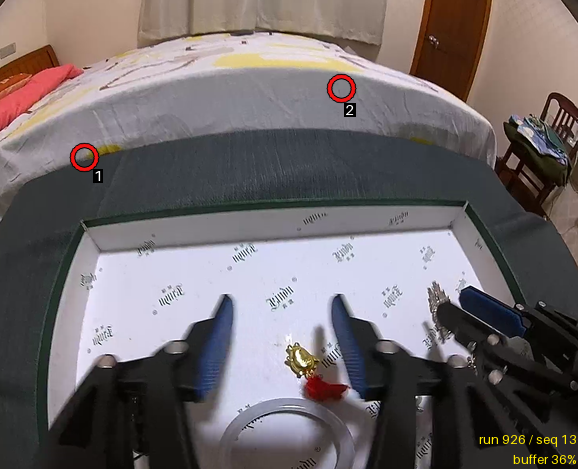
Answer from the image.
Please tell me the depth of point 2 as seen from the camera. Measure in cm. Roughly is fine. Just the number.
33
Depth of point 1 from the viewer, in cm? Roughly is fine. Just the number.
30
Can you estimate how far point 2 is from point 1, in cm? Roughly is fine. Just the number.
44
